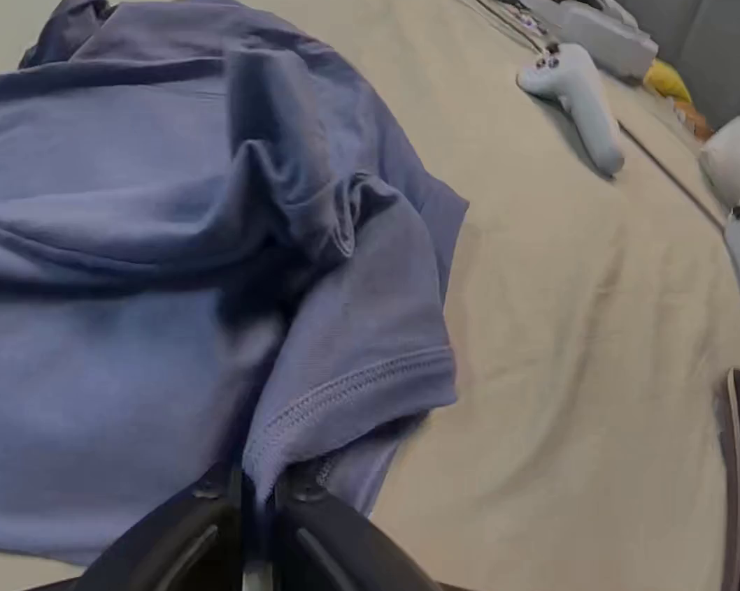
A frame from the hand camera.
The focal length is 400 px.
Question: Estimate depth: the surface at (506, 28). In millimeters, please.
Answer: 384 mm

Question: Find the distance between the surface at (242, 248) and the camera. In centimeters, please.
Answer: 13.0 cm

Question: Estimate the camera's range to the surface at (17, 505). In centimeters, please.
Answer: 7.9 cm

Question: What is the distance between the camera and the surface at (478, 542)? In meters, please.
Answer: 0.115 m

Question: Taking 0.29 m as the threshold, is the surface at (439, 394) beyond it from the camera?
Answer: no

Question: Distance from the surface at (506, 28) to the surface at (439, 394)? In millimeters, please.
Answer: 443 mm

